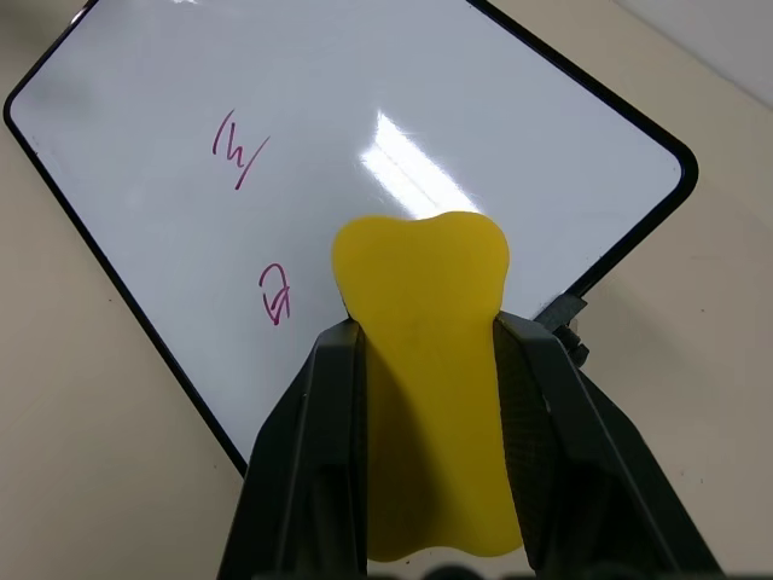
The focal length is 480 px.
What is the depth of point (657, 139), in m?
0.13
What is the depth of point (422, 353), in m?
0.09
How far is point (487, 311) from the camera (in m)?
0.10
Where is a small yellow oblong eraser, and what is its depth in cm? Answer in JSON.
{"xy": [426, 351], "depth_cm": 9.4}
